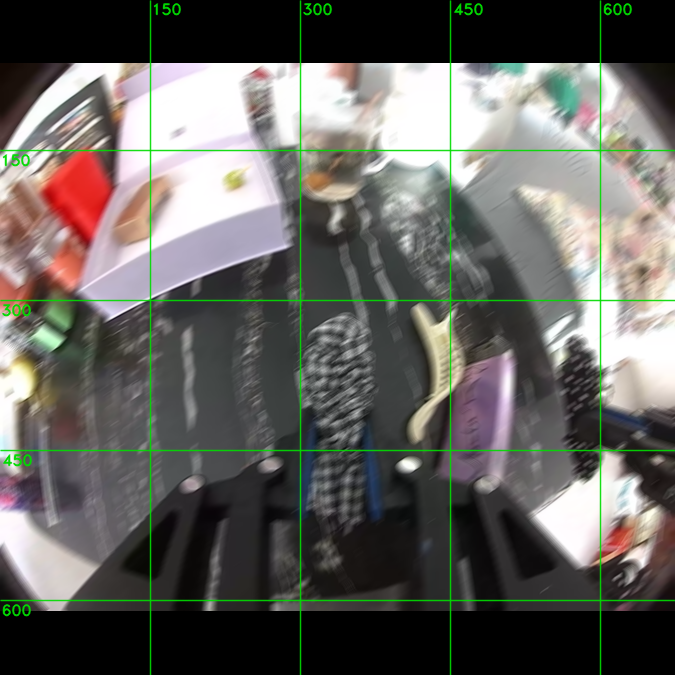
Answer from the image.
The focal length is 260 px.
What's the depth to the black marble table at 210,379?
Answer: 19.0 cm, roughly.
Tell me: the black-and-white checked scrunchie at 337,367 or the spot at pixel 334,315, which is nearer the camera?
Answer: The black-and-white checked scrunchie at 337,367 is the nearer one.
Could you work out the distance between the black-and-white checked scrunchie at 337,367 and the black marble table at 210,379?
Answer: It's about 13.0 cm.
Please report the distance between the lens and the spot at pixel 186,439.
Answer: Depth: 17.1 cm.
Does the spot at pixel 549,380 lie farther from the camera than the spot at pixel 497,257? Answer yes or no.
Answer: No
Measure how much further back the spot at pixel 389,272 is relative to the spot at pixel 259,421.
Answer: Roughly 5.6 cm.
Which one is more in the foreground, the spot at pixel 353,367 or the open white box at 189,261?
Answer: The closer one is the spot at pixel 353,367.
